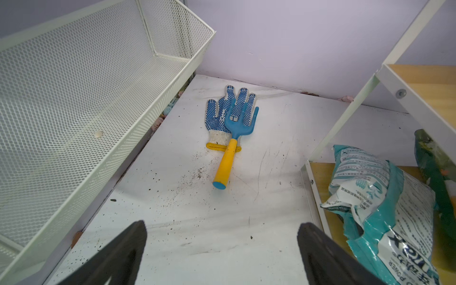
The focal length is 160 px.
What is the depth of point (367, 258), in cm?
15.6
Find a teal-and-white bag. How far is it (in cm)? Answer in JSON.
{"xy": [384, 197], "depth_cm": 17.1}
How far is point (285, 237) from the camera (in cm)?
25.3
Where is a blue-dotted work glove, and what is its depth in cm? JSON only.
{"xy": [217, 116], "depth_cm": 40.4}
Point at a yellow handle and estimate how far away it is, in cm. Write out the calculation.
Position in the image: (228, 158)
Edges: (218, 187), (236, 140)
Apparent span = √((236 − 218)² + (187 − 140)²) = 50 px
Actual span ≈ 9.9 cm
Distance from the camera = focal length × actual span / apparent span = 160 × 9.9 / 50 = 31.7 cm
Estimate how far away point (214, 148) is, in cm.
34.9
